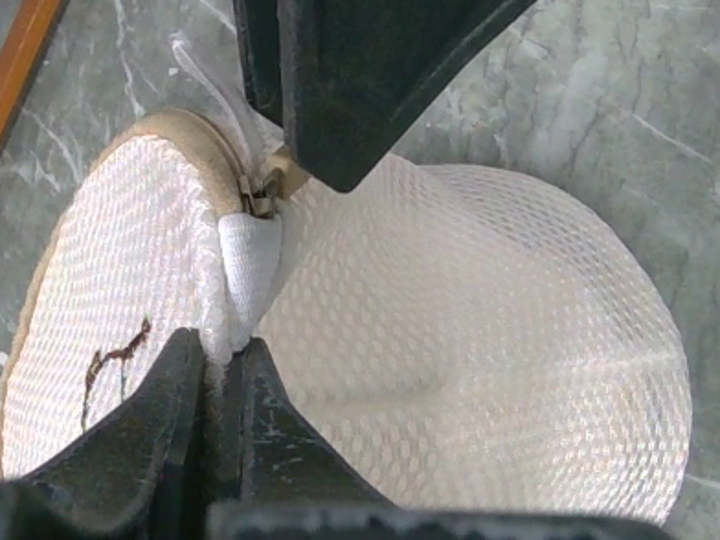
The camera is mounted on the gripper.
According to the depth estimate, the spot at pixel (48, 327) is 9 inches from the camera.
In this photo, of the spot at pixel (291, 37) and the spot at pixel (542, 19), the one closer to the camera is the spot at pixel (291, 37).
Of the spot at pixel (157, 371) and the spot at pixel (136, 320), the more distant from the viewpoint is the spot at pixel (136, 320).
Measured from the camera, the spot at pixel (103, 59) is 15 inches away.
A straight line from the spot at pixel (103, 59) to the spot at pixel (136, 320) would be 10 inches long.
